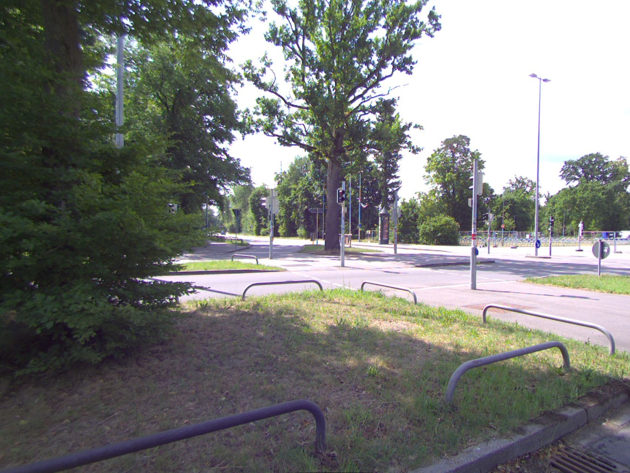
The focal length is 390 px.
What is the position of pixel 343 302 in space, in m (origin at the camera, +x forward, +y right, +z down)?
(7.31, 0.55, 1.21)

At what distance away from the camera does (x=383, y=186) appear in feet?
228

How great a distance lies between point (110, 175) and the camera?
472 cm

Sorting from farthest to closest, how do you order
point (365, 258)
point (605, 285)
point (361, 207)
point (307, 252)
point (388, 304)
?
point (361, 207) > point (307, 252) > point (365, 258) > point (605, 285) > point (388, 304)

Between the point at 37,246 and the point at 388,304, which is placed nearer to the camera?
the point at 37,246

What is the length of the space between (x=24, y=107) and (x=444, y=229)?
54.8 metres

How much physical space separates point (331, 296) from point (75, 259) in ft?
17.1

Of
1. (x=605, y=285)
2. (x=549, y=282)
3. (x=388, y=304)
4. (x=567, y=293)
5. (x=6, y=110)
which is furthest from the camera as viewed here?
(x=549, y=282)

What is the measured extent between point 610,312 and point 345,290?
519 cm

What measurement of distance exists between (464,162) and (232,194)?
2229 inches

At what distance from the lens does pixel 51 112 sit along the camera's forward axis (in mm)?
4021

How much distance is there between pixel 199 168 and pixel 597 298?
1233 inches

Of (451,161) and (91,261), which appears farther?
(451,161)

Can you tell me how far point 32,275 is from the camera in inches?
148

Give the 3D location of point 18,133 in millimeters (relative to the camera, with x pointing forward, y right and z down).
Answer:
(3899, -2848, -957)

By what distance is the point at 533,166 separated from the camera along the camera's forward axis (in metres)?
26.8

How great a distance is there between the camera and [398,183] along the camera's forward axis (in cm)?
6942

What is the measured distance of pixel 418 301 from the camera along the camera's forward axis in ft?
25.2

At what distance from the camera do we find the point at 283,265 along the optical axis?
47.4 feet

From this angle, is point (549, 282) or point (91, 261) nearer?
point (91, 261)

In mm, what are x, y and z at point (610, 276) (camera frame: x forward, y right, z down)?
(11657, 9267, 1214)

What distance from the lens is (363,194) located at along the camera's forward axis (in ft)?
249

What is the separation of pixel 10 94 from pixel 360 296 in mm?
6200
